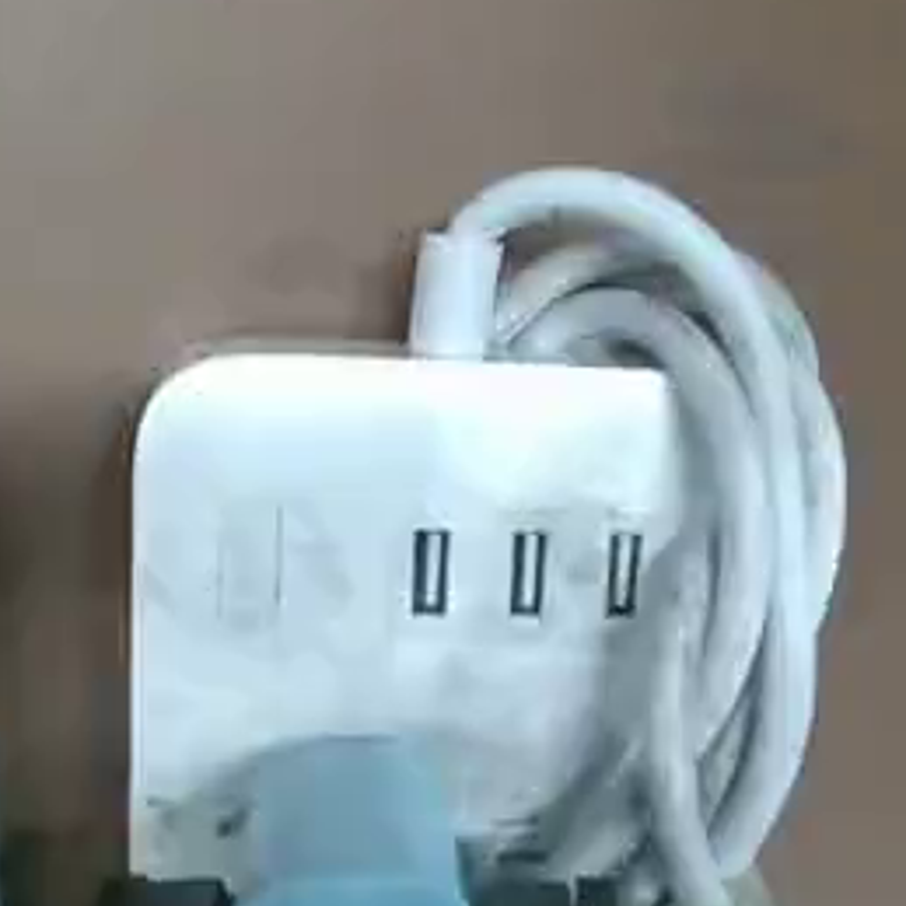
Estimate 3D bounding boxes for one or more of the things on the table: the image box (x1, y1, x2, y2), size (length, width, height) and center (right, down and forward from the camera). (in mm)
- white power strip: [129, 353, 686, 885], [72, 70, 44], [-12, 21, 197] mm

